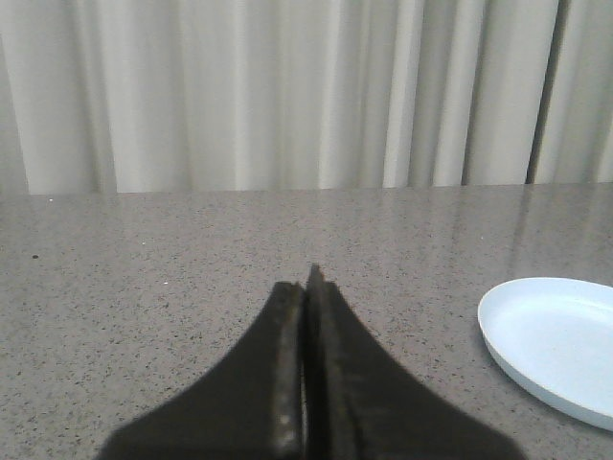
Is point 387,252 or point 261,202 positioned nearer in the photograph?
point 387,252

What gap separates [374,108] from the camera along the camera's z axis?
29.32 inches

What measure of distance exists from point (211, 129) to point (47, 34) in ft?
0.816

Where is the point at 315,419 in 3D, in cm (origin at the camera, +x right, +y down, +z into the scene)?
(0.2, 4.0, 9.0)

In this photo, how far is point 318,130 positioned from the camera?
2.447 ft

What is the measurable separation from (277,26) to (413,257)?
0.386 m

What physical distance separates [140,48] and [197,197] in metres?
0.223

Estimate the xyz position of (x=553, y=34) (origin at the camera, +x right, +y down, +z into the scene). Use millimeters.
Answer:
(381, -269, 735)

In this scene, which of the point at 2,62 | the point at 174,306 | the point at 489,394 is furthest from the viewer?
the point at 2,62

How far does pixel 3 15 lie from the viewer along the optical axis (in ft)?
2.032

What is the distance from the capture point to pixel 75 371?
1.175 ft

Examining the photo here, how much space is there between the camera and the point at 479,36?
0.719m

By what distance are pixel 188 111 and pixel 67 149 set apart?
186 millimetres

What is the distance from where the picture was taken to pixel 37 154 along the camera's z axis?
0.690 metres

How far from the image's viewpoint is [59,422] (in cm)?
31.3

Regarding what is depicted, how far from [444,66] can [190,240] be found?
0.471m

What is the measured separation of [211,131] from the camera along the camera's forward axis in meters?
0.723

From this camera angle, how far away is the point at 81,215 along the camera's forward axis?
0.647 meters

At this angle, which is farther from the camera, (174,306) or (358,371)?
(174,306)

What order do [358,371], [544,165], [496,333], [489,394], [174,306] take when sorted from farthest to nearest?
[544,165], [174,306], [496,333], [489,394], [358,371]

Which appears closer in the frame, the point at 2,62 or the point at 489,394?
the point at 489,394

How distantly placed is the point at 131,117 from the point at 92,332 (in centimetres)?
37.0

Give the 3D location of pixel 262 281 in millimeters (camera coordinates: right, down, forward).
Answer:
(-46, 75, 486)
